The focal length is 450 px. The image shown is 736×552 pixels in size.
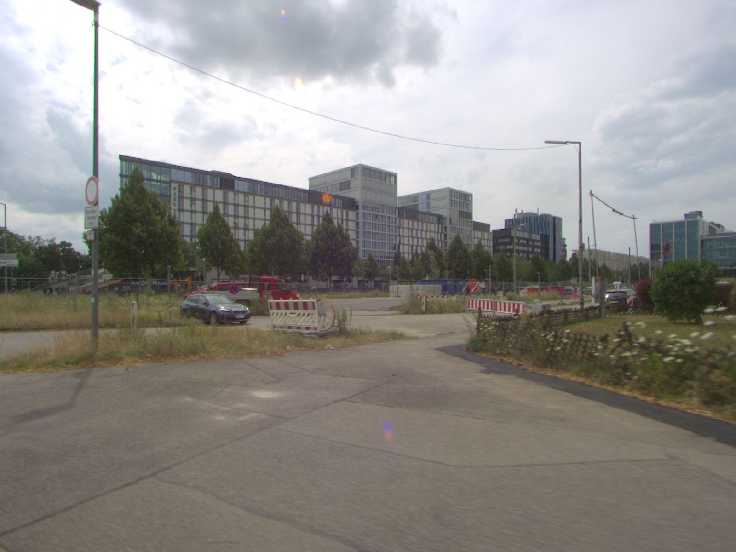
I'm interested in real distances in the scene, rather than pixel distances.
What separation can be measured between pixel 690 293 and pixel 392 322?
11.6 metres

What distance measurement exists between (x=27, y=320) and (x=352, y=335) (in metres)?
13.5

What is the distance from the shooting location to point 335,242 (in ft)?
233

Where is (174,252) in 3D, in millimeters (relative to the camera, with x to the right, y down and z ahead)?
(-24023, -2746, 55155)

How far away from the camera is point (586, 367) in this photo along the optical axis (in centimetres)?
734

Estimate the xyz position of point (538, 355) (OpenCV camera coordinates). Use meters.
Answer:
(3.11, 1.40, 8.34)

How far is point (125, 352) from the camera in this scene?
8.65 m

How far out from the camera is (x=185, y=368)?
778 centimetres

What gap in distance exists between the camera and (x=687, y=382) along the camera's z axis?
18.7 ft

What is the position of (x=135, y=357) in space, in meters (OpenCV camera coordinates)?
(-4.44, 1.51, 8.45)

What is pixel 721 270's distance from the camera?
14252 millimetres

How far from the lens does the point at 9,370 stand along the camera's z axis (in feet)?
27.2

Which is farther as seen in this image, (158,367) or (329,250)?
(329,250)

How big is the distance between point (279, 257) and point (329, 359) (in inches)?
2184

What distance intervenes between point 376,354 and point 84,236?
5187 centimetres

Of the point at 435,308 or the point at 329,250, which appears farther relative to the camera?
the point at 329,250

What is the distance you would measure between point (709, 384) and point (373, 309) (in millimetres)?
28850

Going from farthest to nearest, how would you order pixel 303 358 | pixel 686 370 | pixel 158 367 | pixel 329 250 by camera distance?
pixel 329 250 → pixel 303 358 → pixel 158 367 → pixel 686 370

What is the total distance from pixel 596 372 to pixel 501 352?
8.45 ft

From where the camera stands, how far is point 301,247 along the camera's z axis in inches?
2614

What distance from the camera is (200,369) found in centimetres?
782

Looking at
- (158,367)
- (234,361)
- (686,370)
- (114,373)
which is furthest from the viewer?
(234,361)

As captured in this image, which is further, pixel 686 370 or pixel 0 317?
pixel 0 317
